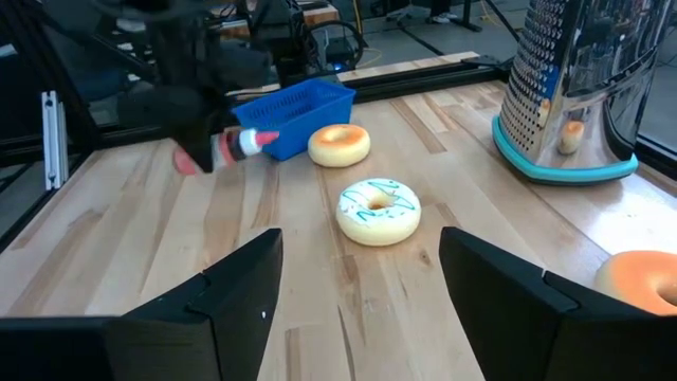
<question>Is the white-iced donut @ column 379, row 205 on the left or right of the gripper as seen in the photo?</question>
<answer>right</answer>
<question>What left-right shift would put the TCP in line with the plain glazed donut @ column 340, row 143?</question>
<answer>left 0.006 m</answer>
<question>depth from camera for the white-iced donut @ column 379, row 205</question>
<answer>0.343 m</answer>
<question>How far forward of the tool tip is the plain glazed donut @ column 340, row 143, along the tool axis?</question>
<answer>0.333 m</answer>
<question>you're the gripper. is the pink-tipped bottle @ column 236, row 144 less than 0.21 m from your fingertips?</question>
<answer>no</answer>
